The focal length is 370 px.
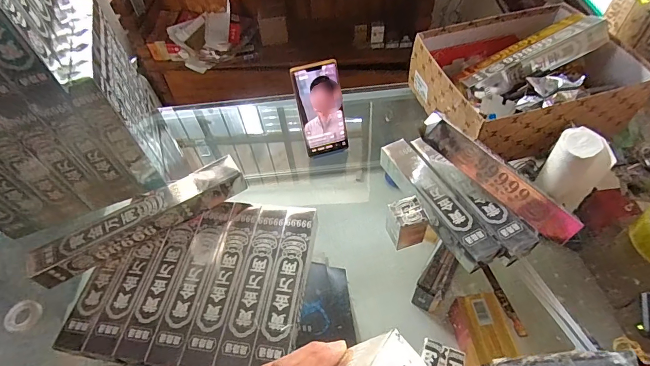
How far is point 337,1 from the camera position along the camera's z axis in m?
1.55

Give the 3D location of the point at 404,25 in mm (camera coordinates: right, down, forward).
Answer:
(321, -637, 1508)

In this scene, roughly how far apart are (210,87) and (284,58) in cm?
34.2

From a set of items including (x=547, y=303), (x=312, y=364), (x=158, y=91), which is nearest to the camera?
(x=312, y=364)

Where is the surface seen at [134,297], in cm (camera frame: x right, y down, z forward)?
(-24.5, 14.8, 48.1)

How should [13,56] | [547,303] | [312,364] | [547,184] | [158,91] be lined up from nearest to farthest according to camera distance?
[312,364] → [13,56] → [547,303] → [547,184] → [158,91]

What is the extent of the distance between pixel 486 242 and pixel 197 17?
153.4 centimetres

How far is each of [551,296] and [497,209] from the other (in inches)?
4.99

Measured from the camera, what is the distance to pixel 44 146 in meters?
0.50

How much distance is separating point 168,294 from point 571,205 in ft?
1.88

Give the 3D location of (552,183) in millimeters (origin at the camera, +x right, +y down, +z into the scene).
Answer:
(314, 0, 516)

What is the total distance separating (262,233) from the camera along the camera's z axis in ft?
1.71

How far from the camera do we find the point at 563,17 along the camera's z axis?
672 mm

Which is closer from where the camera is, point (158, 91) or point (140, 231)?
point (140, 231)

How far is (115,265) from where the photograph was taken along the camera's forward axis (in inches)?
20.12

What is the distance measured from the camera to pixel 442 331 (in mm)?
682

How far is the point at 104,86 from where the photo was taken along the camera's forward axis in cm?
49.7

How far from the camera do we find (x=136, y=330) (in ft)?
1.49

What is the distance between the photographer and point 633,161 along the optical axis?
1.864ft

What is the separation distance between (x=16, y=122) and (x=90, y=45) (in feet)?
0.46

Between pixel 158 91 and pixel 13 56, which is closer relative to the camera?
pixel 13 56

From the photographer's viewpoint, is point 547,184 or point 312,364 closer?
point 312,364

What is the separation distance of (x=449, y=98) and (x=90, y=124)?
52.3cm
